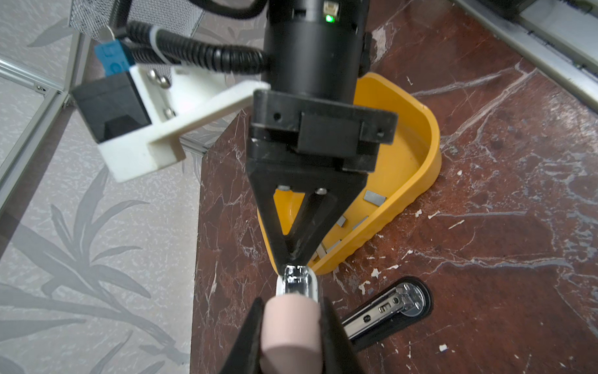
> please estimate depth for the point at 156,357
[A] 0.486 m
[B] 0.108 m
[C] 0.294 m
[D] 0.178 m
A
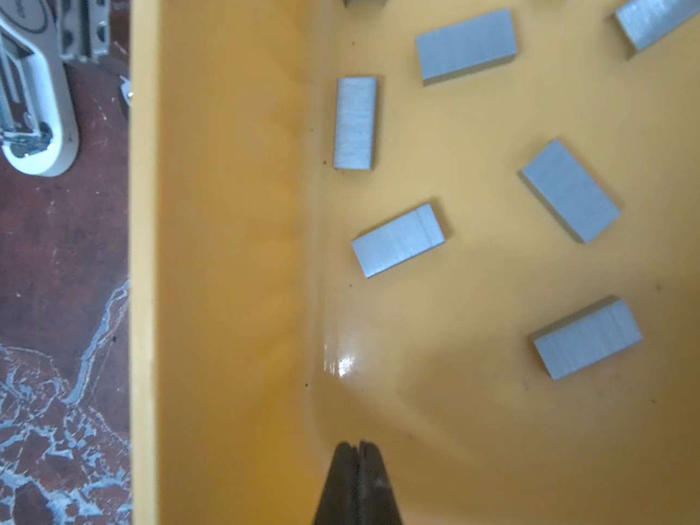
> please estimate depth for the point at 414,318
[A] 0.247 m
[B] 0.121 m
B
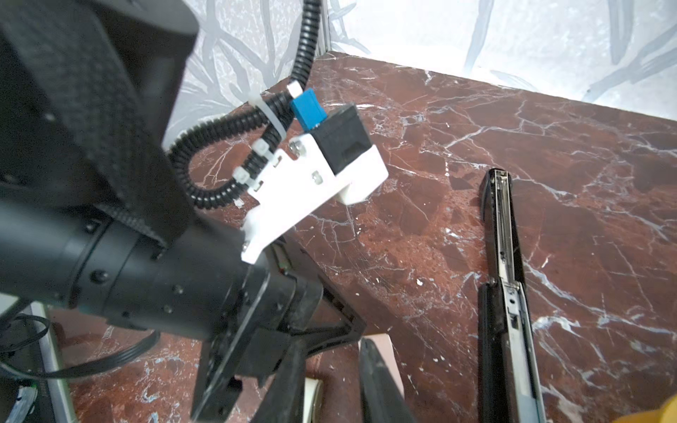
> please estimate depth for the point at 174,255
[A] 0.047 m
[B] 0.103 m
B
